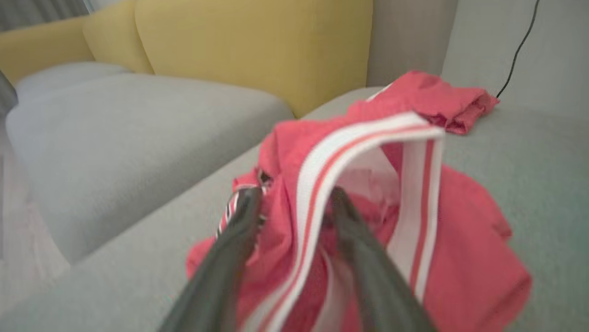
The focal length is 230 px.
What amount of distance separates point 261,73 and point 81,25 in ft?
7.077

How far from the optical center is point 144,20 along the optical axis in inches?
43.76

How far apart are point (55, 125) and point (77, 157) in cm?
27.4

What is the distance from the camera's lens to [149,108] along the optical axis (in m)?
0.550

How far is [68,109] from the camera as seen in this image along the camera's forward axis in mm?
631

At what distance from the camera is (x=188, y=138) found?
1.477 ft

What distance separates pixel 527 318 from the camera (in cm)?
14.2

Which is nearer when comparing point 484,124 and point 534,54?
point 484,124

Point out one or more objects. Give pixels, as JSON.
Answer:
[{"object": "garment", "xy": [414, 222]}]

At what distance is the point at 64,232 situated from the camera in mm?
334

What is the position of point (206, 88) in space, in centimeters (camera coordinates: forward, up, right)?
(65.4, 25.6, -25.6)

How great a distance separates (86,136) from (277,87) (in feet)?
1.639

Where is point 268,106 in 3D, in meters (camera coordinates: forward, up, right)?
(0.582, 0.181, -0.068)

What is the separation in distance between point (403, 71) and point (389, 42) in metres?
0.102

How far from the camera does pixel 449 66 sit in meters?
0.801

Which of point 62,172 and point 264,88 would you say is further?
point 264,88

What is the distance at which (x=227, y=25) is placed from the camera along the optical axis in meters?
0.721

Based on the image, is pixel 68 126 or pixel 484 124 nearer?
pixel 484 124
